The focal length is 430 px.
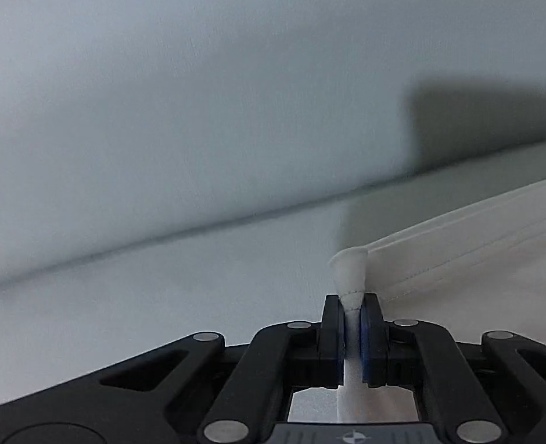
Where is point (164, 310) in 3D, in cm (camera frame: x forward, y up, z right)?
(28.4, -5.9, -7.4)

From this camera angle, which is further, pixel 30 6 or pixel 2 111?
pixel 2 111

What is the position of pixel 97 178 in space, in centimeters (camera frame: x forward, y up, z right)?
(30.2, 3.0, -13.0)

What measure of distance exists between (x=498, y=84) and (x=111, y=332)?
0.314 metres

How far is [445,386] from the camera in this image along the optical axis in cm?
7.0

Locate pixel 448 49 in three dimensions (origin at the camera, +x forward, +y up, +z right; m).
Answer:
(0.240, 0.108, 0.106)

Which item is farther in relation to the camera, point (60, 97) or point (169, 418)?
point (60, 97)

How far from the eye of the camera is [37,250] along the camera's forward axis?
34.3cm

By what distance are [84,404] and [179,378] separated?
0.020 metres

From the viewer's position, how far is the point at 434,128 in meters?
0.272

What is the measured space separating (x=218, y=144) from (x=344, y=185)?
0.090 metres

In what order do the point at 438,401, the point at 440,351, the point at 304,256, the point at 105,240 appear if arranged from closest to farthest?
the point at 438,401, the point at 440,351, the point at 304,256, the point at 105,240

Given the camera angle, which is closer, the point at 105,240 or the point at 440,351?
the point at 440,351

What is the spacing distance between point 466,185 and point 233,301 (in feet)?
0.561

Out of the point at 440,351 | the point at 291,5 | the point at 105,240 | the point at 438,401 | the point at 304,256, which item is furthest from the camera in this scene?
the point at 105,240

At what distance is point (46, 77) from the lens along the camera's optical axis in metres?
0.260

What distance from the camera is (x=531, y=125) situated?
266mm

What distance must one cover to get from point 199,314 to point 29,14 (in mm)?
229

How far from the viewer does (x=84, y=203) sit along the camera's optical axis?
0.315 metres

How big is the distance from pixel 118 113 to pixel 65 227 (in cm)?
11.4

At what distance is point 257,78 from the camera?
259 mm

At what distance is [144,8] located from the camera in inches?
9.25

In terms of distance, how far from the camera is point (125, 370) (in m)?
0.082
